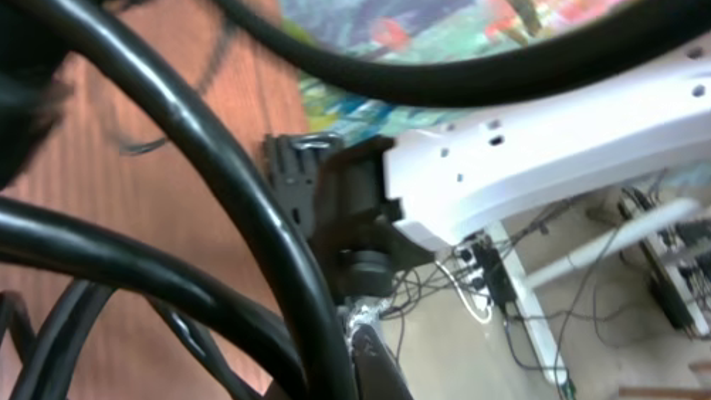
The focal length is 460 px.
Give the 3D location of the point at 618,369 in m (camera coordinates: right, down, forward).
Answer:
(0.959, 0.619, 1.716)

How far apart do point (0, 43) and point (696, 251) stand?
8.573 feet

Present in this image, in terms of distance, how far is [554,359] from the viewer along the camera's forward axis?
1576 mm

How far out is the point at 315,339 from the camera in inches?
2.65

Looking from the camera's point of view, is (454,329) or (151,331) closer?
(151,331)

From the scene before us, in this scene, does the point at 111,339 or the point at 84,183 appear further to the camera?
the point at 84,183

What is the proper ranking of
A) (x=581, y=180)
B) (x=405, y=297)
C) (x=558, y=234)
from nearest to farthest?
(x=581, y=180), (x=405, y=297), (x=558, y=234)

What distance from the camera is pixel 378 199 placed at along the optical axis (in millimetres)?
268

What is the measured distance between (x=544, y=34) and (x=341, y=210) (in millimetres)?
996

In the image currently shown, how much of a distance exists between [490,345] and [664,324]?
0.968 meters

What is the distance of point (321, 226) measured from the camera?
0.284 meters

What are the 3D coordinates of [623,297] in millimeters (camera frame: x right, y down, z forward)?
(1104, 399, 1923)

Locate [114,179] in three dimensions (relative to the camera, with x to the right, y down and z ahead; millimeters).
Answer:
(-202, -17, 380)

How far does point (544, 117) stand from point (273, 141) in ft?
0.931

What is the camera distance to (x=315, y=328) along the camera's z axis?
0.220ft

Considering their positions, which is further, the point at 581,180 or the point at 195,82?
the point at 195,82

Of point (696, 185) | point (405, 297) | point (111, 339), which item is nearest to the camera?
point (111, 339)

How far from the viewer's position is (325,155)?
0.463 meters

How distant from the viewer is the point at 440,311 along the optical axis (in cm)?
150.2

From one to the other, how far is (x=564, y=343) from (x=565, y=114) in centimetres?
166.1

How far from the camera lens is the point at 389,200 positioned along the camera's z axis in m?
0.265

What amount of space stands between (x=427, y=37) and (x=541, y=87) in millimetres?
976

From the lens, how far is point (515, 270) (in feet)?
5.534
